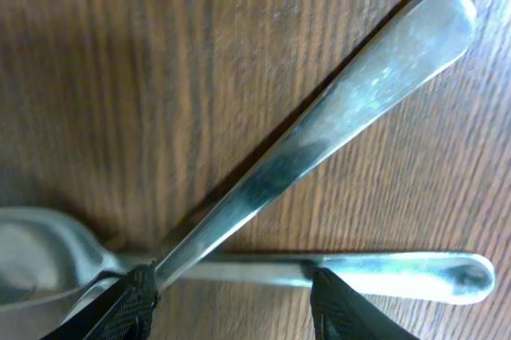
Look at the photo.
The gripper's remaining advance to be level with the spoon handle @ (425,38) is 0.01 m.
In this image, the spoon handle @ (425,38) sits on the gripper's right.
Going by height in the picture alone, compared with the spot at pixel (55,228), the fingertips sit lower.
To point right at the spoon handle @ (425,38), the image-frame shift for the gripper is up.
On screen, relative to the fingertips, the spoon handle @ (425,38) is higher.
